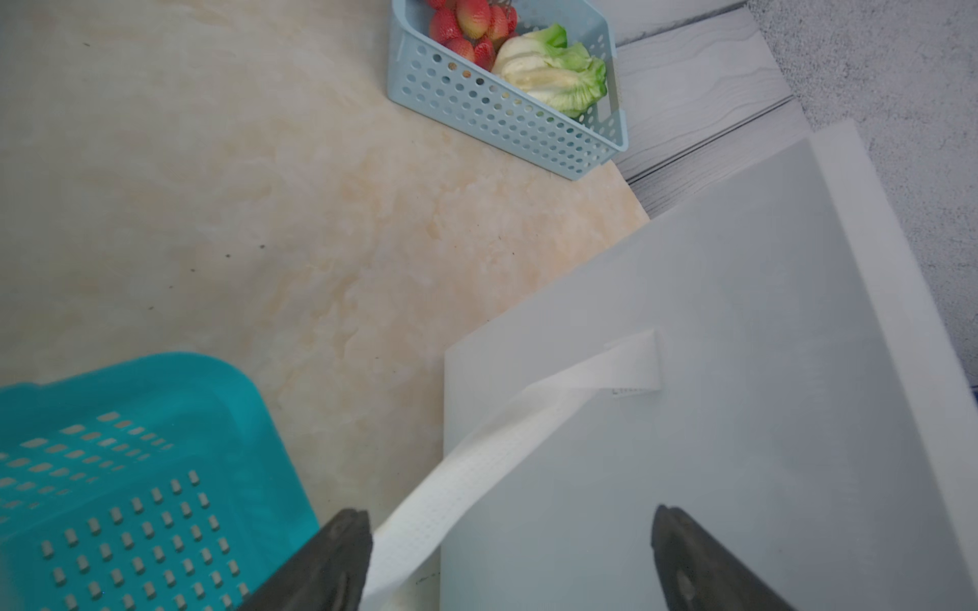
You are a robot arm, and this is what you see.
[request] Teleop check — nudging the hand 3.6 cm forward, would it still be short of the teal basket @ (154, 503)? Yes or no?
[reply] yes
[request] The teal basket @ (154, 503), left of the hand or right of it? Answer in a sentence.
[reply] In this image, the teal basket @ (154, 503) sits on the gripper's left.
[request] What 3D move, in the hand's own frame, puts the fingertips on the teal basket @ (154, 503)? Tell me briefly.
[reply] Shift 20.5 cm left, 9.4 cm down and 7.2 cm forward.
